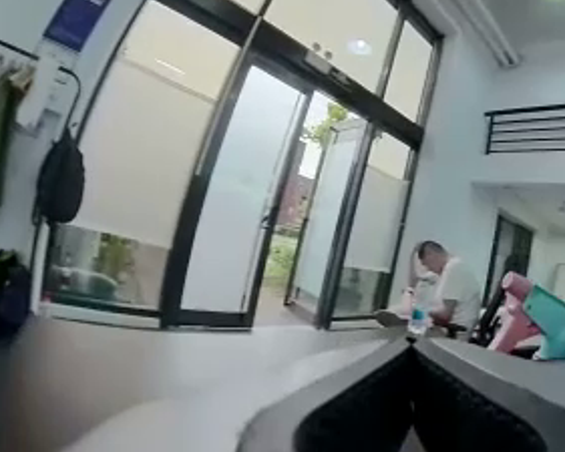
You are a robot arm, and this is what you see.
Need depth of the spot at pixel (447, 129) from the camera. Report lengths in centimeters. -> 350.8
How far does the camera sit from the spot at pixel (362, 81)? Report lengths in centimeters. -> 315.8
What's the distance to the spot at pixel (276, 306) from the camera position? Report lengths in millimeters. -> 3640
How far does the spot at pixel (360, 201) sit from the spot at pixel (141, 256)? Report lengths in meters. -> 2.199
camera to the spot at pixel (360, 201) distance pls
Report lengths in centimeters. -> 336.5
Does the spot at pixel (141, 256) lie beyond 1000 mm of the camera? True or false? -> true
